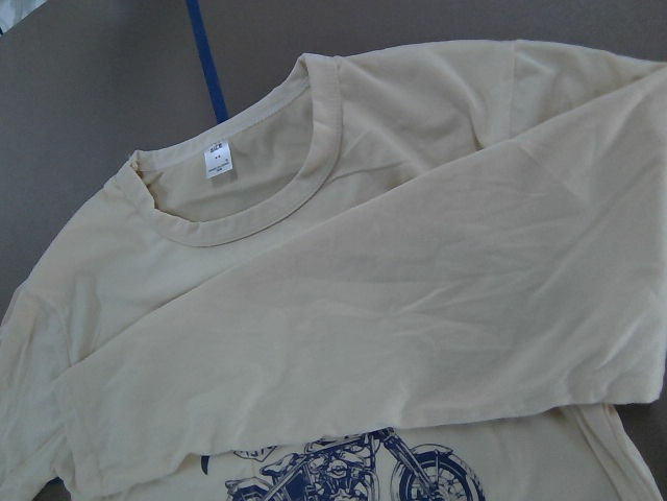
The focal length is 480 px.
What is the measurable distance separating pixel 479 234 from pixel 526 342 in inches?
2.39

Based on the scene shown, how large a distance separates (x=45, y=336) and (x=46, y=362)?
2.1 centimetres

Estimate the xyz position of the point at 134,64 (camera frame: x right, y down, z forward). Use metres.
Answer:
(-0.160, -0.148, 0.386)

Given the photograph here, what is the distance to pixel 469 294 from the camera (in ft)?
0.856

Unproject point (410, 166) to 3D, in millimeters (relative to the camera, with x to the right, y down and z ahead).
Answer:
(44, -48, 282)

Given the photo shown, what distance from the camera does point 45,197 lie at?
1.376 ft

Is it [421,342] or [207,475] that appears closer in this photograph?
[421,342]

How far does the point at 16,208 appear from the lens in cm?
43.4

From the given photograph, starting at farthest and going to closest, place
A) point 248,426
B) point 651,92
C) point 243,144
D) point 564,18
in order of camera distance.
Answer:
1. point 243,144
2. point 248,426
3. point 564,18
4. point 651,92

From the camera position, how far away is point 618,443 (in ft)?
0.757

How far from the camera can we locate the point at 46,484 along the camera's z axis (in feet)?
1.285

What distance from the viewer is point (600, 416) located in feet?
0.764

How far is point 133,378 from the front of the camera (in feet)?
1.166

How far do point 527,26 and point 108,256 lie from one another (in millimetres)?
332

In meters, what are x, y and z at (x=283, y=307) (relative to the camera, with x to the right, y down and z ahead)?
(-0.033, 0.038, 0.310)

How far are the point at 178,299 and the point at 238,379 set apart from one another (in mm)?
74

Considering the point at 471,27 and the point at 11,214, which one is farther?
the point at 11,214

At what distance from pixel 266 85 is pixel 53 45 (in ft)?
0.759

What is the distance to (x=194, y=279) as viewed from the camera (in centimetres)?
34.5

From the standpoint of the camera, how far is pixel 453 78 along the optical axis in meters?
0.276

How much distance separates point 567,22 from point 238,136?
0.213m

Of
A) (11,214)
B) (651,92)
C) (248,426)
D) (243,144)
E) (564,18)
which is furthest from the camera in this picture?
(11,214)

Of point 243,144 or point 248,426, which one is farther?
point 243,144
